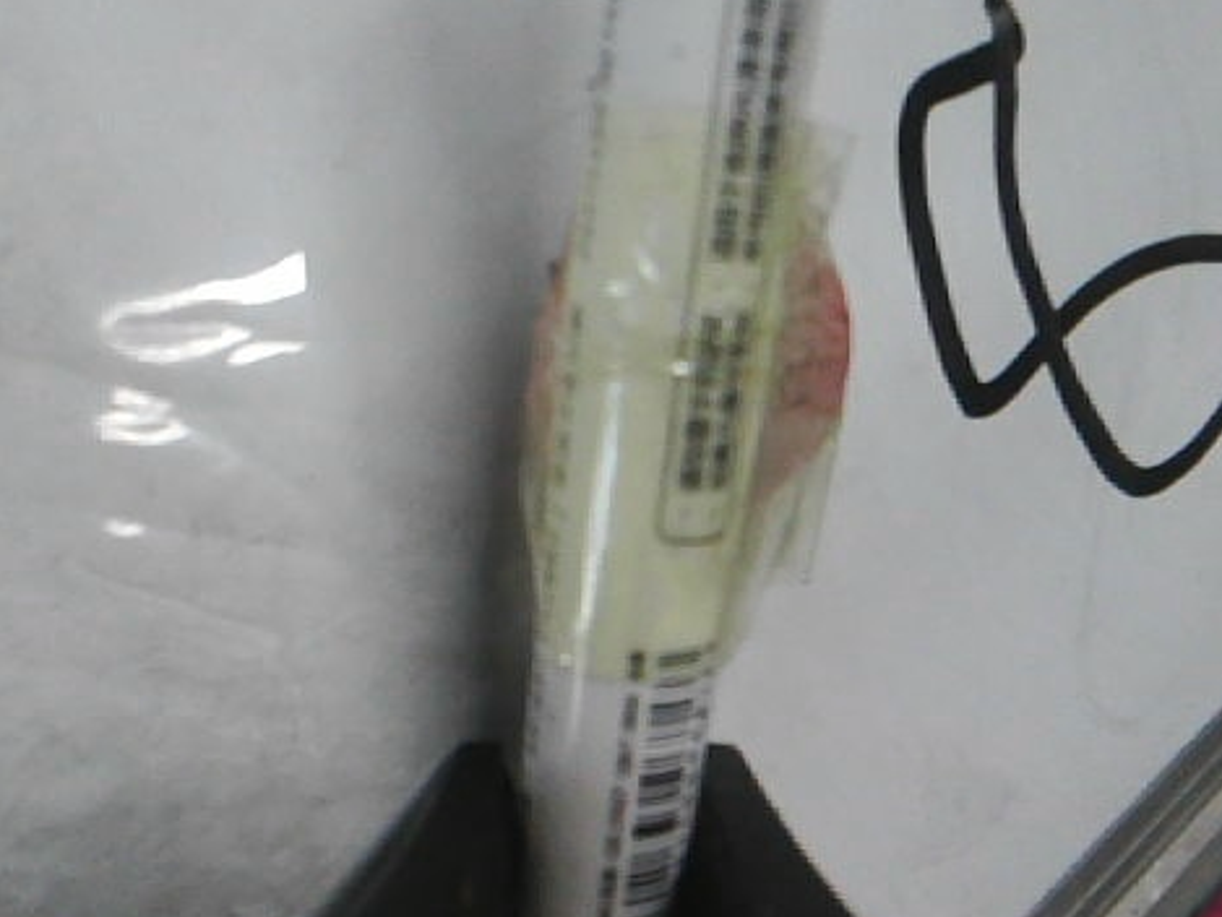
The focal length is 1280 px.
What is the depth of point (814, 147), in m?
0.124
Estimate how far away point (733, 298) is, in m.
0.086
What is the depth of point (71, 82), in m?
0.098
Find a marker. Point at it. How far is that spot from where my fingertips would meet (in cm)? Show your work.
Where the fingertips would meet: pixel (594, 841), depth ≈ 11.6 cm
Marker: pixel (657, 360), depth ≈ 8.7 cm
Forward = object depth - fingertip depth = 8.7 - 11.6 = -2.9 cm
Right of the fingertips ≈ 0.4 cm
Down from the fingertips ≈ -4.1 cm
Straight-line distance = √(forward² + right² + down²) = √((-2.9)² + 0.4² + (-4.1)²) = 5.0 cm
